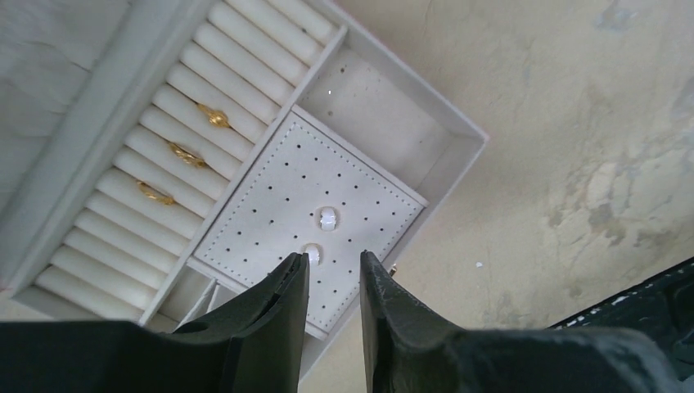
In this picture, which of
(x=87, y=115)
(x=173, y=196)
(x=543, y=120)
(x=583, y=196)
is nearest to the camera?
(x=87, y=115)

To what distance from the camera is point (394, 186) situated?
20.8 centimetres

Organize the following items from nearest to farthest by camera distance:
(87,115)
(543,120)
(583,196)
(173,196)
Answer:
(87,115), (173,196), (543,120), (583,196)

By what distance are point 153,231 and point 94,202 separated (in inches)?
1.34

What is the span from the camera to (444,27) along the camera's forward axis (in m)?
0.264

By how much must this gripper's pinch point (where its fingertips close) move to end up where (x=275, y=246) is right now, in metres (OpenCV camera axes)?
(-0.038, 0.003, 0.060)

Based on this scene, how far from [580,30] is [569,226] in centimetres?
16.5

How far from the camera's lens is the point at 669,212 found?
0.329 meters

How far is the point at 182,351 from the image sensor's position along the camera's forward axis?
0.041 meters

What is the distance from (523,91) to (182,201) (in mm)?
266

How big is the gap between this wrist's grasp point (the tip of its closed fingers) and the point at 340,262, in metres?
0.069

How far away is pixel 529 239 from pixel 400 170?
0.519ft

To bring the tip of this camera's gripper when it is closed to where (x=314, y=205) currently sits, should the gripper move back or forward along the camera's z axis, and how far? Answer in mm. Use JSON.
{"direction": "forward", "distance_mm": 58}

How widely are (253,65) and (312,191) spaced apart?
0.248ft

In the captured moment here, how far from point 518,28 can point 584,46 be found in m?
0.061

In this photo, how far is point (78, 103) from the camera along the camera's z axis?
6.77 inches

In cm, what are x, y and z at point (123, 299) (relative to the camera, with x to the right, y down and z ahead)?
(-13.6, 5.9, 20.7)

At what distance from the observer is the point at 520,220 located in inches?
12.19

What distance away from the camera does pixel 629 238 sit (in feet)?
1.081

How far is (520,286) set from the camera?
0.325 meters

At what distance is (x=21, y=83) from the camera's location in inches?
5.54

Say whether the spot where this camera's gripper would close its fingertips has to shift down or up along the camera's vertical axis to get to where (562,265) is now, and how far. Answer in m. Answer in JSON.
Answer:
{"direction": "down", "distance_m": 0.037}

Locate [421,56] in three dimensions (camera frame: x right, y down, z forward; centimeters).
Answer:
(5.3, -10.9, 26.7)

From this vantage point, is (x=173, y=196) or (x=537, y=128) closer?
(x=173, y=196)

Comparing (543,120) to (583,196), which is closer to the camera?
(543,120)

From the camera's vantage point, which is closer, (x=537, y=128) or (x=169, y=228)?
(x=169, y=228)

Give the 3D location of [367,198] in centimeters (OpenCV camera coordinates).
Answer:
(0.9, -0.1, 20.9)
